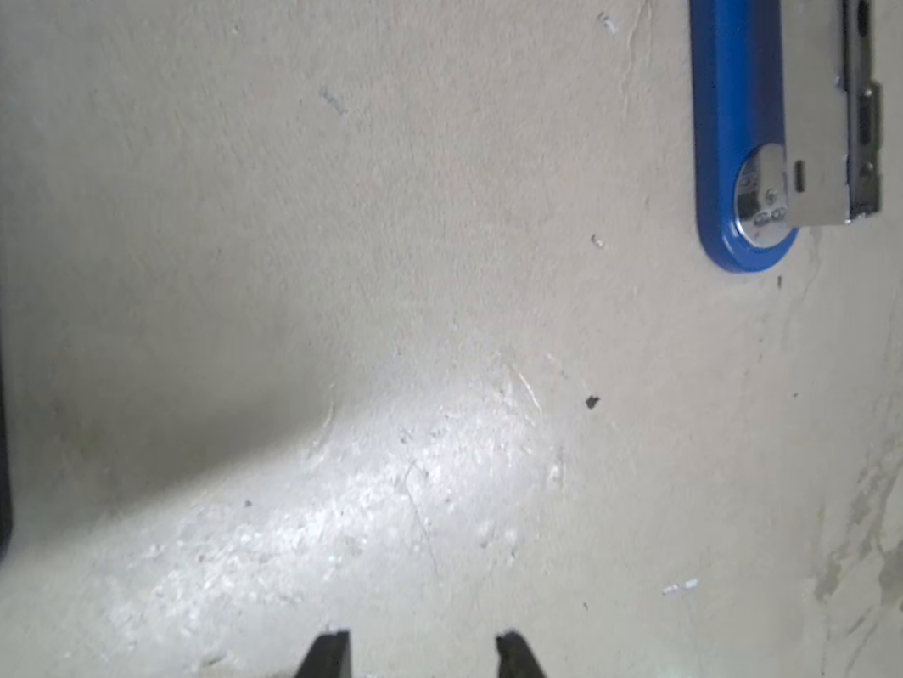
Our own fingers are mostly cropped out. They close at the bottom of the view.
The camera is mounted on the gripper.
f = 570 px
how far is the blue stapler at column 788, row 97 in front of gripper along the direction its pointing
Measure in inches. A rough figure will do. 4 in.
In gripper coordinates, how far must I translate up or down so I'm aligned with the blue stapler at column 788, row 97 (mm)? Up: 74 mm.
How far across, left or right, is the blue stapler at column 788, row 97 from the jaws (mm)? Right: 101 mm.
